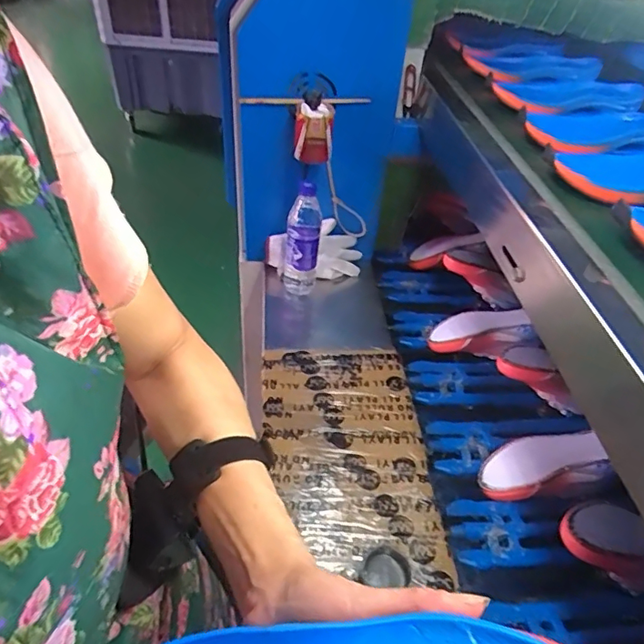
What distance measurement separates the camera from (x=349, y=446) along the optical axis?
0.77 meters

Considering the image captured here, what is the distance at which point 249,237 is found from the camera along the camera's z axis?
1082mm

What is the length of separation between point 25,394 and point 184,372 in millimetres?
195

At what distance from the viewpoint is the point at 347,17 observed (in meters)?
0.86

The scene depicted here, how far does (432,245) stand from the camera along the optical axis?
3.839ft

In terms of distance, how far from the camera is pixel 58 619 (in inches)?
8.82

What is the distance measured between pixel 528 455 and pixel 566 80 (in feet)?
2.04

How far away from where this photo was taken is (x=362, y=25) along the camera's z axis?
852 millimetres

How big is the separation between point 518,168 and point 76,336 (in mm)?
592

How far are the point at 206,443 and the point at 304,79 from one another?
0.73 metres

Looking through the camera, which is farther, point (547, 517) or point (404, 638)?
point (547, 517)

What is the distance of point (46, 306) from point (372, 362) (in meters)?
0.71

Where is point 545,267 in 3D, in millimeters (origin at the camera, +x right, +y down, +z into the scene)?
(226, -55, 522)

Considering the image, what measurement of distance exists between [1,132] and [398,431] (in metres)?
0.69

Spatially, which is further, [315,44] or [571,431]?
[315,44]

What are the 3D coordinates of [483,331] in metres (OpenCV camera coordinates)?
(0.295, 0.017, 0.943)

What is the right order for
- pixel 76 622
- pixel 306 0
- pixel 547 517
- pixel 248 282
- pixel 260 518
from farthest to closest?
pixel 248 282, pixel 306 0, pixel 547 517, pixel 260 518, pixel 76 622

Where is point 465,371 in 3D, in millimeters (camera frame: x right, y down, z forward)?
(264, 91, 951)

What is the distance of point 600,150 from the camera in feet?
2.19

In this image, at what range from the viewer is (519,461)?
76.9 centimetres

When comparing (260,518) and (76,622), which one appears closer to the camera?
(76,622)

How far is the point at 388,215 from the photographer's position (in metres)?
1.11

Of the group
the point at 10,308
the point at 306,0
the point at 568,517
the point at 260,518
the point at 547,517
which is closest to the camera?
the point at 10,308
